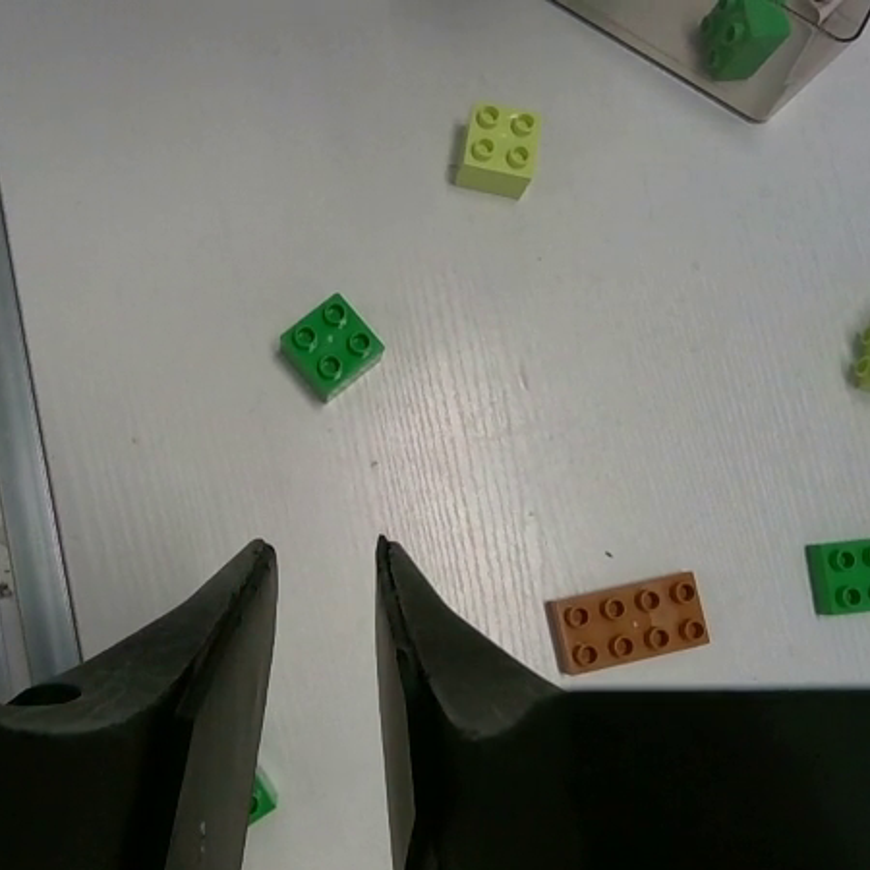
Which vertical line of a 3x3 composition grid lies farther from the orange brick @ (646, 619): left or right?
left
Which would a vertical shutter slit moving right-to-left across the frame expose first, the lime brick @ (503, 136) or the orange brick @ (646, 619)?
the orange brick
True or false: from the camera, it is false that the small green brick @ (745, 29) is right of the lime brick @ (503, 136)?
false
